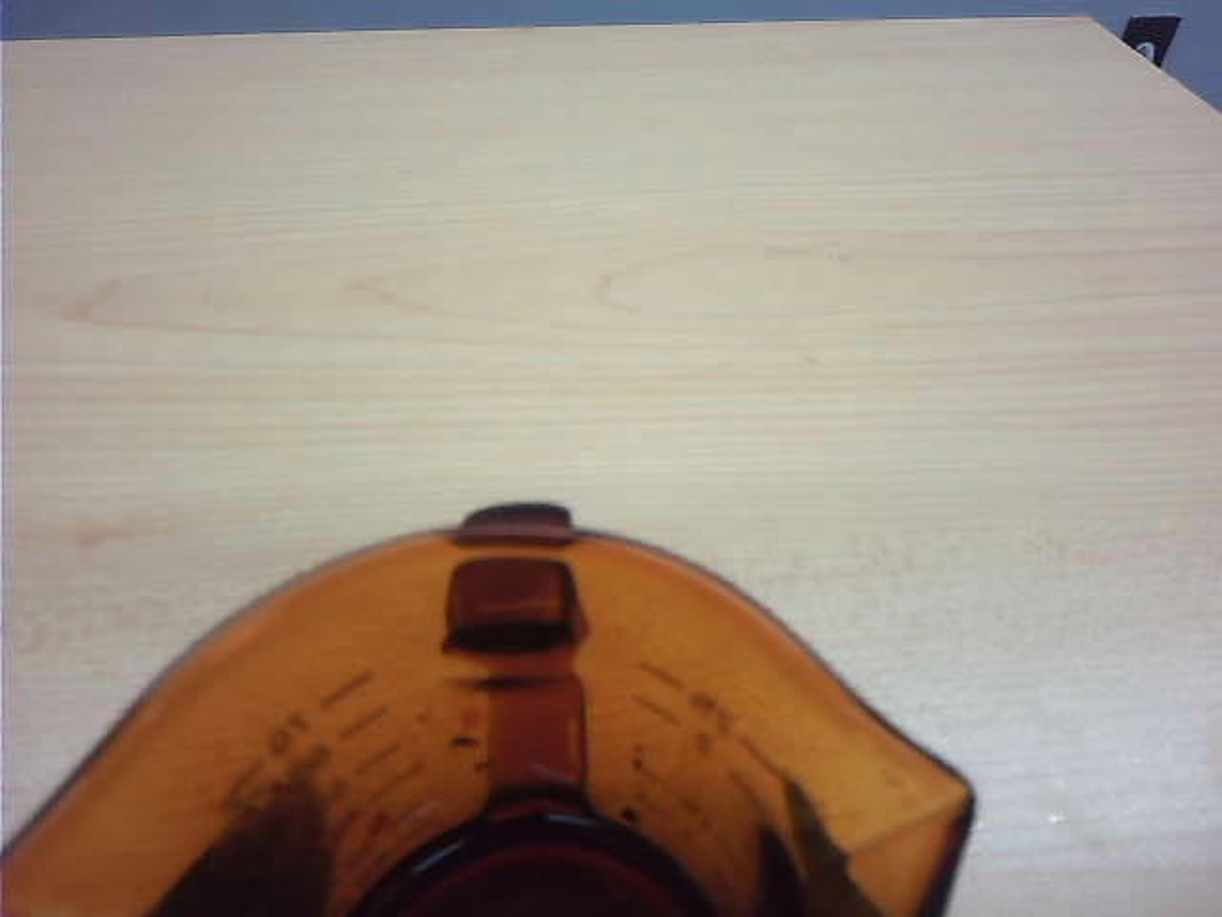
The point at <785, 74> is 0.0 cm above the work surface.
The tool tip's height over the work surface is 2.8 cm.
